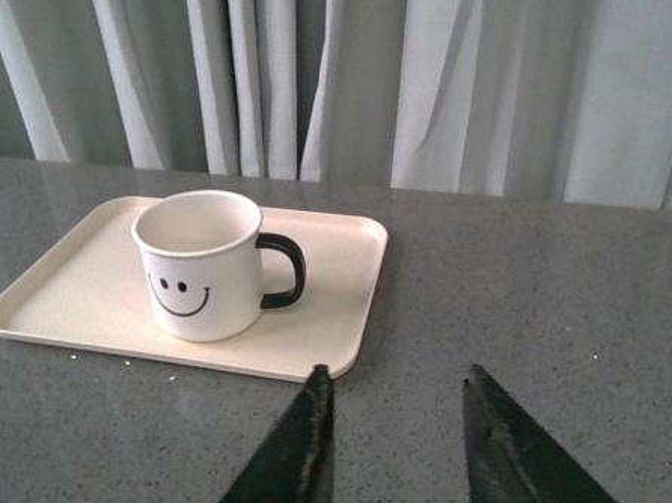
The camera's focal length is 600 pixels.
**Jaw opening for the mug?**
11.0 cm

**From the camera, how far is the mug?**
43.9 cm

